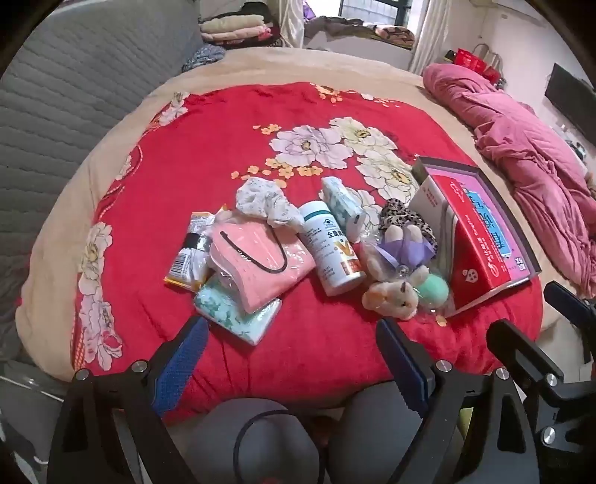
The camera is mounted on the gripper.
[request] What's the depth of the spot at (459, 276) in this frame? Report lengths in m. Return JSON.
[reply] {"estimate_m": 0.227}
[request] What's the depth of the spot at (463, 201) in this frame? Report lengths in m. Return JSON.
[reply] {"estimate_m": 0.248}
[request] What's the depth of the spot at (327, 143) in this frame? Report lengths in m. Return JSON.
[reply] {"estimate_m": 0.427}
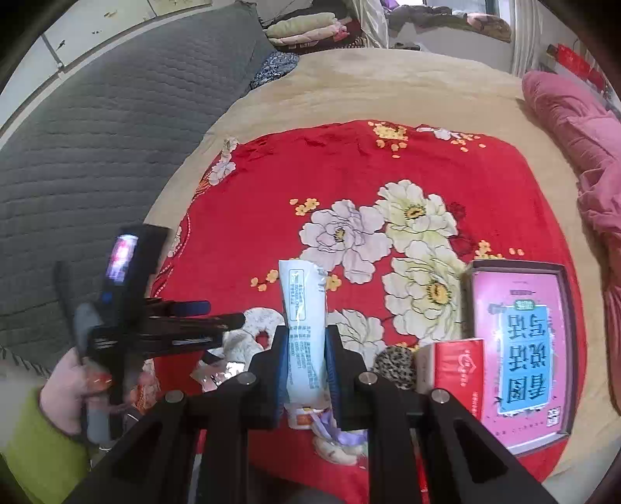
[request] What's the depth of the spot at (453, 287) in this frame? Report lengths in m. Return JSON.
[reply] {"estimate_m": 0.319}
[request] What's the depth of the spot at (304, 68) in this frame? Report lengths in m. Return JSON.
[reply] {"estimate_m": 0.920}
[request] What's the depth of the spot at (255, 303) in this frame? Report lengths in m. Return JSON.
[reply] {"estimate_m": 0.385}
